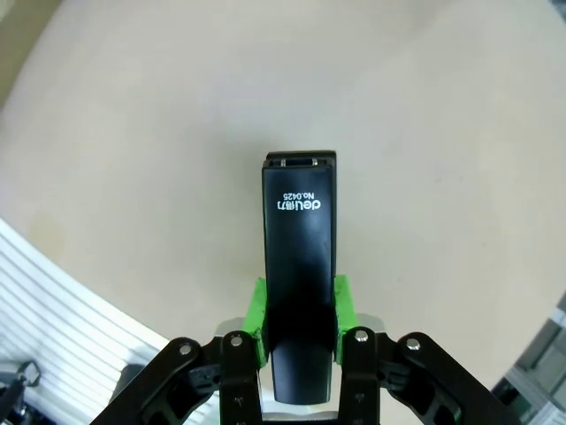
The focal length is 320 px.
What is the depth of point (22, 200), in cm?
24.4
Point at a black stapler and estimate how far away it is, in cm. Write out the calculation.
Location: (298, 230)
Opposite edges: (265, 278), (334, 277)
Size in pixels = √((334 - 265)² + (278 - 277)²) = 69 px
True size ≈ 2.8 cm
Depth = focal length × true size / size in pixels = 320 × 2.8 / 69 = 13.0 cm
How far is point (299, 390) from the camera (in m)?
0.138
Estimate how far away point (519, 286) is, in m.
0.329
